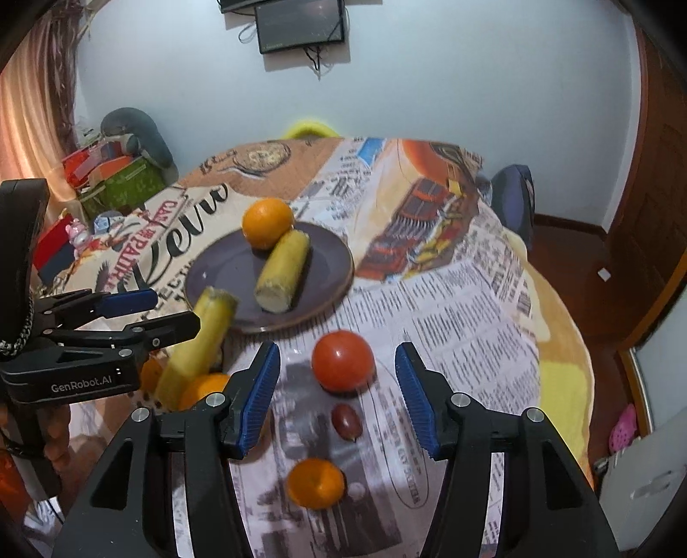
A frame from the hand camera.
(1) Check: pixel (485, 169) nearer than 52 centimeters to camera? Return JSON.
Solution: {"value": false}
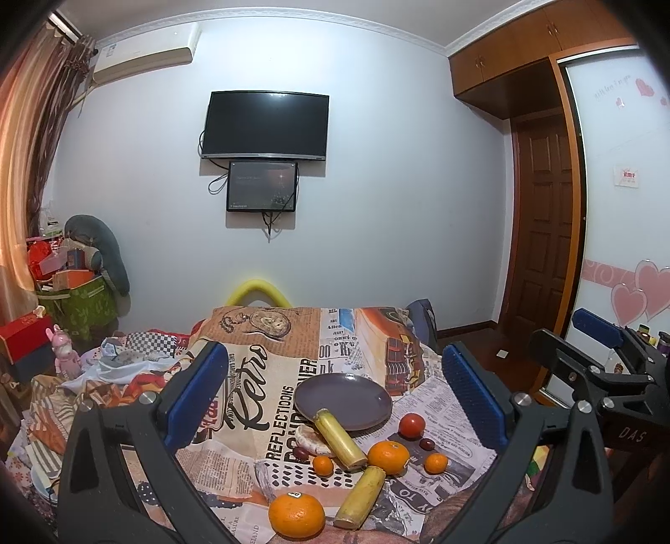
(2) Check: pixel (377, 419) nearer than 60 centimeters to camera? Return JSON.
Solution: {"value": true}
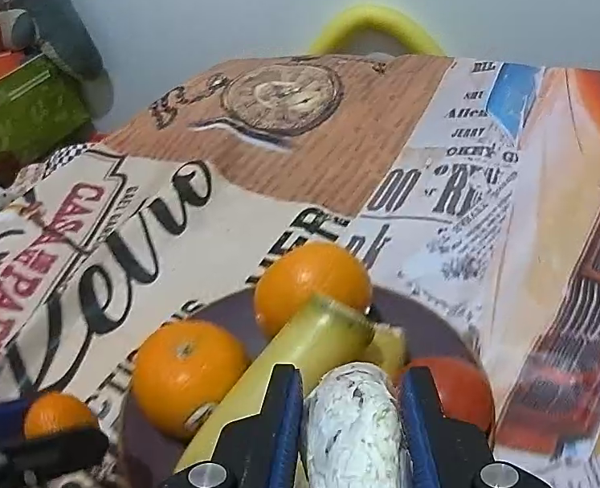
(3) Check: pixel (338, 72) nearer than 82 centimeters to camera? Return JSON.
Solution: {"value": true}
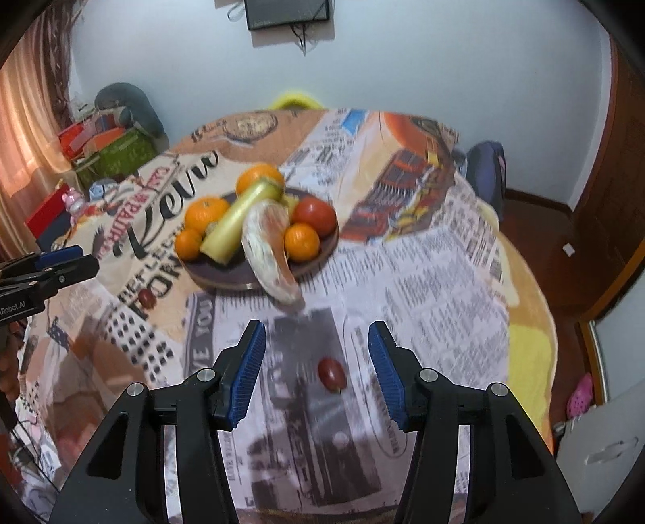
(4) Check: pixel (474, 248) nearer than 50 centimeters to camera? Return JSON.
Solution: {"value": true}
